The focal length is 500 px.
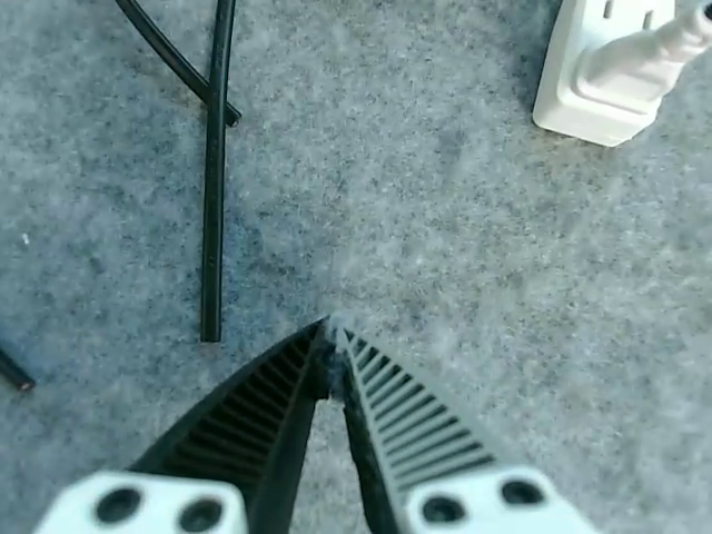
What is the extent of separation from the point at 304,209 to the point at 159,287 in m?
0.069

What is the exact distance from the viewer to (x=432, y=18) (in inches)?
8.70

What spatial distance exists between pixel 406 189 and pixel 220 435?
0.466 feet

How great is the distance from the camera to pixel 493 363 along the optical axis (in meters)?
0.206

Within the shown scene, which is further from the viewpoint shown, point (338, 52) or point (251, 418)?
point (338, 52)

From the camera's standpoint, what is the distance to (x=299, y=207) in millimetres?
213

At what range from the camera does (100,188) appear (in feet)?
0.731

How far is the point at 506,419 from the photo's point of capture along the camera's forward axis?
202 mm

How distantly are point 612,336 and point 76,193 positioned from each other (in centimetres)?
23.6

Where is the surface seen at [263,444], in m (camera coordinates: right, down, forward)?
(-0.017, 0.034, 0.095)

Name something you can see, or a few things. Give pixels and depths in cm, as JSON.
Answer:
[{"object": "white outlet", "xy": [567, 98], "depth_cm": 19.8}]

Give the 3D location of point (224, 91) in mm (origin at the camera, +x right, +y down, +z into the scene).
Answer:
(-57, -75, 219)

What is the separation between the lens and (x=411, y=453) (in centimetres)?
8.7

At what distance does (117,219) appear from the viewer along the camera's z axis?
22.0 centimetres

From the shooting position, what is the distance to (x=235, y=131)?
0.725 ft

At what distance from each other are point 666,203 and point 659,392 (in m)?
0.078

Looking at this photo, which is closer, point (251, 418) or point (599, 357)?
point (251, 418)
